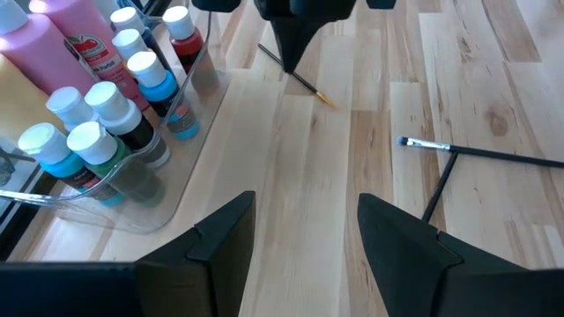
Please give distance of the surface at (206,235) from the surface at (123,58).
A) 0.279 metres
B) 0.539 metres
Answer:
A)
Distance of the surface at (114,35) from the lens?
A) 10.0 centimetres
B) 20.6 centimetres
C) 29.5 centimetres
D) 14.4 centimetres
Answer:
C)
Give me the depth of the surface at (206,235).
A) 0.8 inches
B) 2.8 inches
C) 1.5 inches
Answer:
B)
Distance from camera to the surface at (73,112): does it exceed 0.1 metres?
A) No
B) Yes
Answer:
B)
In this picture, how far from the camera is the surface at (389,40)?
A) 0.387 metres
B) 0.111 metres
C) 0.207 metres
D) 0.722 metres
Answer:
A)
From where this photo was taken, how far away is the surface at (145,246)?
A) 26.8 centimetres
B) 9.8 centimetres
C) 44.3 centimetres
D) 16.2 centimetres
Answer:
A)
